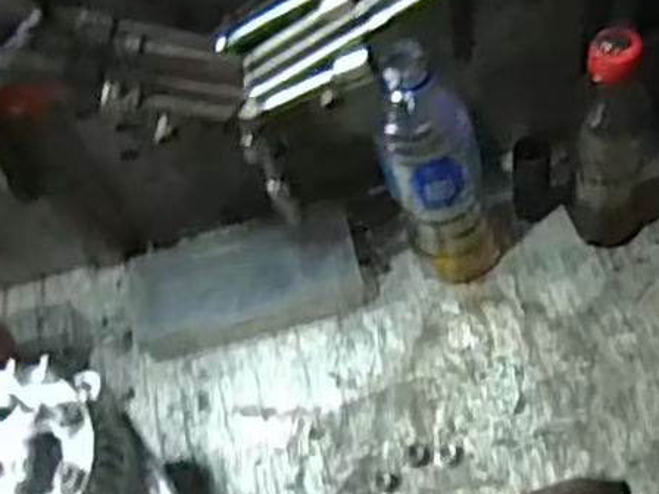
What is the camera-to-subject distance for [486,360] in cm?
66.2

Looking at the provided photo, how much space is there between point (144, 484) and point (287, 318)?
6.71 inches

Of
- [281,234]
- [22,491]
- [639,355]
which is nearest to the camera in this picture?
[22,491]

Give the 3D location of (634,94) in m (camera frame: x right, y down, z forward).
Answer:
(0.189, -0.094, 0.571)

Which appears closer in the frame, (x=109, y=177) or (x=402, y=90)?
(x=402, y=90)

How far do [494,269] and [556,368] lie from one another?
0.289 ft

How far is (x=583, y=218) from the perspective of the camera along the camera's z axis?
0.675 metres

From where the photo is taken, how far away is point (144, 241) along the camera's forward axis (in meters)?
0.742

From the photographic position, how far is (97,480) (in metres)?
0.533

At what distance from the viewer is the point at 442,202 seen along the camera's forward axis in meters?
0.603

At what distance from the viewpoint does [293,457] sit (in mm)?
649

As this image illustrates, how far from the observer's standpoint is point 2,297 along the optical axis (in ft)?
2.492

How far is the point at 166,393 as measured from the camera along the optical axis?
692 mm

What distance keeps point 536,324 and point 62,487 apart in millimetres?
324

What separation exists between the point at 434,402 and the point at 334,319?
9.6cm

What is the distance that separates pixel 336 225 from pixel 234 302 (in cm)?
9.1

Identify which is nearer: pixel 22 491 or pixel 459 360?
pixel 22 491

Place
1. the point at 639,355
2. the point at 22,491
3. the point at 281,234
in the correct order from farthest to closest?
1. the point at 281,234
2. the point at 639,355
3. the point at 22,491

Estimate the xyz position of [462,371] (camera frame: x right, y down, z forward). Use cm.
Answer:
(9.3, 8.5, 66.1)

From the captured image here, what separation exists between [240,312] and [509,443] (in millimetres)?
211

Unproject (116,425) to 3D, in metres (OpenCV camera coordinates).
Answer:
(-0.117, 0.099, 0.565)

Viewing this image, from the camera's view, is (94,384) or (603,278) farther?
(603,278)

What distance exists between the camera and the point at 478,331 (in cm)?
67.4
